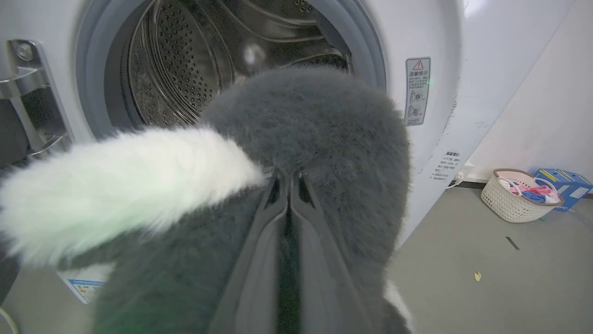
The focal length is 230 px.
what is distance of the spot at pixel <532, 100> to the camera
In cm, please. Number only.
87.7
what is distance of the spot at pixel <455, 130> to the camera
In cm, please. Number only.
26.6
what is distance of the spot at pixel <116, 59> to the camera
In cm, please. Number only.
22.6
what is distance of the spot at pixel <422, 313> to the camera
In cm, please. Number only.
59.8
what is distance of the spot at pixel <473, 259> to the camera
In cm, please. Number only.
78.5
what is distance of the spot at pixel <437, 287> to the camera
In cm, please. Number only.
66.9
